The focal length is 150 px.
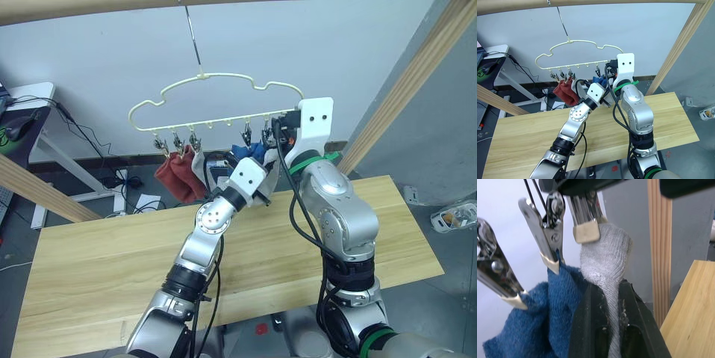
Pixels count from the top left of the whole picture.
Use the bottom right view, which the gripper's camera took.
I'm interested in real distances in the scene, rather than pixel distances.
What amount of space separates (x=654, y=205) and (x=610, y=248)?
0.285 meters

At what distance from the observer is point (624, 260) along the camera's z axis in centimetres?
8.6

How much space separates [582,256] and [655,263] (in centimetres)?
30.4

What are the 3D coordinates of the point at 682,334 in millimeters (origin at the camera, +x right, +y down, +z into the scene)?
(135, 104, 227)

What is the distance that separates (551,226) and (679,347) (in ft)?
0.784

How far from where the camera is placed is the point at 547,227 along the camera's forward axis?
0.089 m

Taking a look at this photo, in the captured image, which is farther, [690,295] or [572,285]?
[690,295]

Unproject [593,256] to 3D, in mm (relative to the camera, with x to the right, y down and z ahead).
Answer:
(-2, -7, 89)

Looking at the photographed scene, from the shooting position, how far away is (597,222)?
9.2cm

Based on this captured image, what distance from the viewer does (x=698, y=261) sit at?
0.389 metres

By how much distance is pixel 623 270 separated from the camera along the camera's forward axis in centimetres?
8.4

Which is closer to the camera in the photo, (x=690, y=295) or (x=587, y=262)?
(x=587, y=262)

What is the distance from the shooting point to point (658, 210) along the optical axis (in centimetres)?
31.3

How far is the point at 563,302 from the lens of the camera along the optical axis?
0.087 metres

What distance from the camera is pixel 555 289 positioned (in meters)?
0.088

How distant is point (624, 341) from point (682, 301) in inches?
10.79
